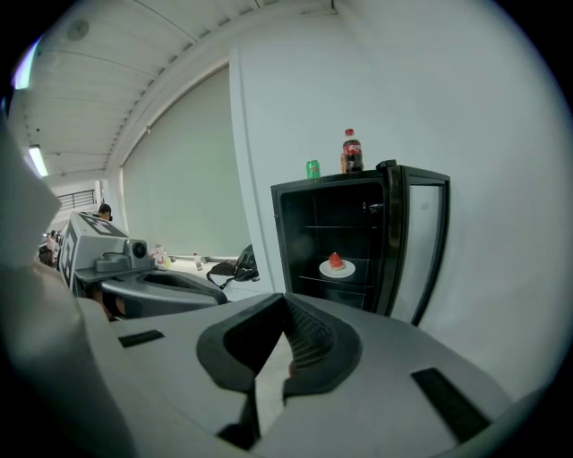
is the camera less than 260 mm away from point [344, 146]
Return a boolean.
False

From the camera's point of view, which is nearer: point [187, 250] or point [311, 218]?
Checking point [187, 250] against point [311, 218], the one with less depth is point [311, 218].

the depth at point [225, 276]?
Point [225, 276] is at a depth of 1194 mm.

distance from point [311, 218] to point [225, 276]?
Point [225, 276] lies at a distance from point [311, 218] of about 1007 mm.

